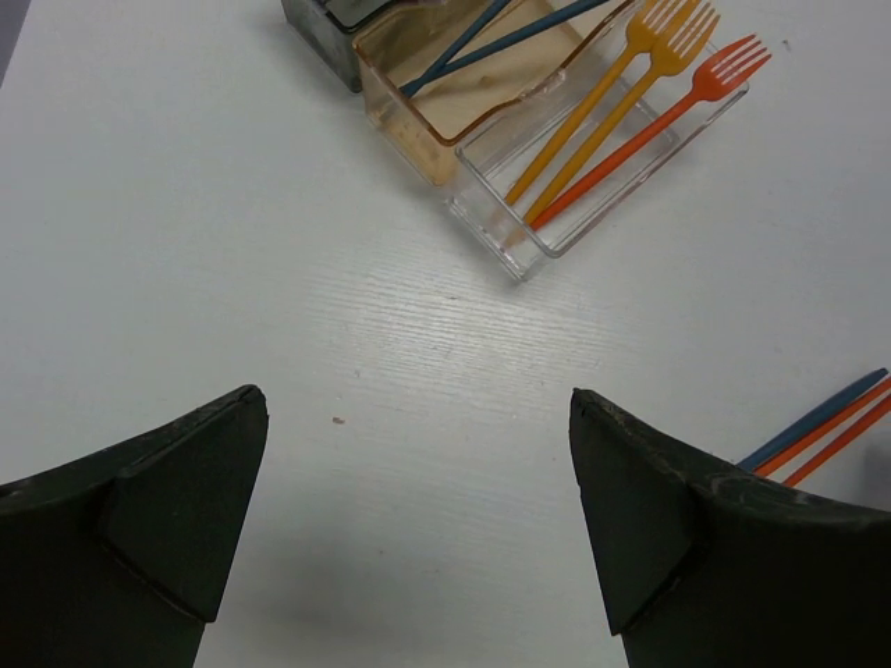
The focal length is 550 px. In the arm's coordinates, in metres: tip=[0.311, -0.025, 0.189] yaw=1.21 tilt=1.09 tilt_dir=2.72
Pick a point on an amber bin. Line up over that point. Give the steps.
Amber bin: at (397, 48)
Spot straight below the gripper: (393, 427)
Error right in the image ≈ -0.004 m
Error up in the image ≈ 0.225 m
Image right, in the arm's axes = (cos(yaw), sin(yaw)) = (cos(1.21), sin(1.21)) = (0.353, 0.936)
Image up, in the arm's axes = (-sin(yaw), cos(yaw)) = (-0.936, 0.353)
Move = error right × image right + error up × image up = -0.004 × (0.353, 0.936) + 0.225 × (-0.936, 0.353) = (-0.212, 0.076) m
Goal = tip + move = (0.311, -0.025) + (-0.212, 0.076) = (0.099, 0.051) m
Length of the move = √((-0.212)² + 0.076²) = 0.225 m
Lined up already (within 0.02 m)? 0.225 ≥ 0.02, so no
